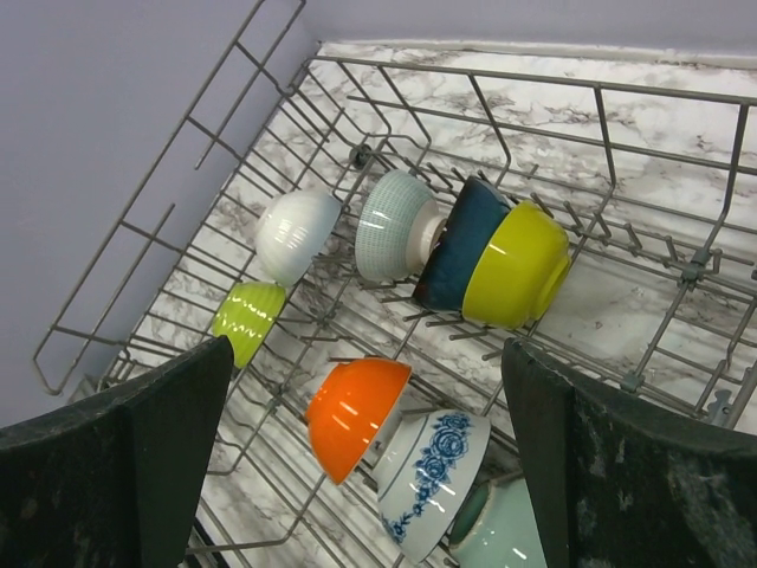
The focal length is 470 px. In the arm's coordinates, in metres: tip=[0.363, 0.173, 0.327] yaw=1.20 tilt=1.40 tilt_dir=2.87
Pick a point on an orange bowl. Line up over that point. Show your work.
Orange bowl: pixel (356, 399)
Spot straight below the gripper: (556, 465)
Gap right in the picture: about -0.120 m
Gap up in the picture: about 0.044 m
Picture right, in the arm's axes = (cos(yaw), sin(yaw)) = (cos(1.20), sin(1.20)) = (0.362, 0.932)
Picture up, in the arm's axes = (-sin(yaw), cos(yaw)) = (-0.932, 0.362)
Move = gap right * picture right + gap up * picture up = -0.120 * (0.362, 0.932) + 0.044 * (-0.932, 0.362) = (-0.084, -0.096) m
Goal = tip + move = (0.363, 0.173) + (-0.084, -0.096) = (0.279, 0.077) m
Distance to move = sqrt((-0.084)^2 + (-0.096)^2) = 0.128 m
Lined up to begin with (within 0.02 m)? 0.128 >= 0.02, so no
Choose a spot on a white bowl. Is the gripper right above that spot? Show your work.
White bowl: pixel (427, 468)
Spot straight below the gripper: (556, 465)
Gap right in the picture: about -0.060 m
Gap up in the picture: about -0.011 m
Picture right, in the arm's axes = (cos(yaw), sin(yaw)) = (cos(1.20), sin(1.20)) = (0.362, 0.932)
Picture up, in the arm's axes = (-sin(yaw), cos(yaw)) = (-0.932, 0.362)
Move = gap right * picture right + gap up * picture up = -0.060 * (0.362, 0.932) + (-0.011) * (-0.932, 0.362) = (-0.011, -0.060) m
Goal = tip + move = (0.363, 0.173) + (-0.011, -0.060) = (0.352, 0.113) m
Distance to move = sqrt((-0.011)^2 + (-0.060)^2) = 0.061 m
Lined up (within 0.02 m)? 0.061 >= 0.02, so no
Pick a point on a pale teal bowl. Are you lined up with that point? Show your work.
Pale teal bowl: pixel (495, 533)
Spot straight below the gripper: (556, 465)
Gap right in the picture: about -0.020 m
Gap up in the picture: about -0.051 m
Picture right, in the arm's axes = (cos(yaw), sin(yaw)) = (cos(1.20), sin(1.20)) = (0.362, 0.932)
Picture up, in the arm's axes = (-sin(yaw), cos(yaw)) = (-0.932, 0.362)
Move = gap right * picture right + gap up * picture up = -0.020 * (0.362, 0.932) + (-0.051) * (-0.932, 0.362) = (0.040, -0.037) m
Goal = tip + move = (0.363, 0.173) + (0.040, -0.037) = (0.403, 0.136) m
Distance to move = sqrt(0.040^2 + (-0.037)^2) = 0.054 m
Lined up (within 0.02 m)? 0.054 >= 0.02, so no
